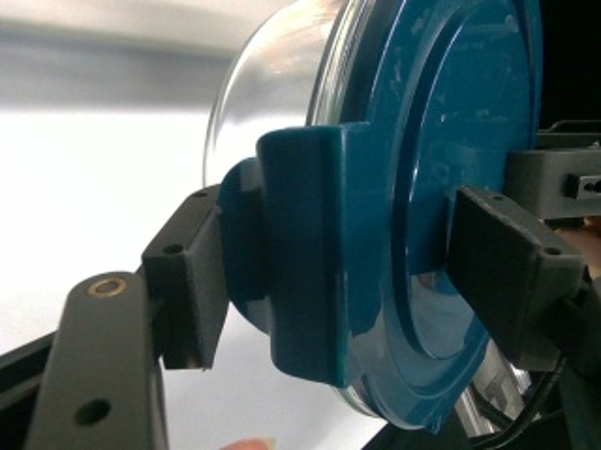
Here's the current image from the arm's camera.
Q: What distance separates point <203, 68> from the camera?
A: 0.31 m
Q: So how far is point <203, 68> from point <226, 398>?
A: 0.23 m
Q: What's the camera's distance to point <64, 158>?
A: 0.22 m
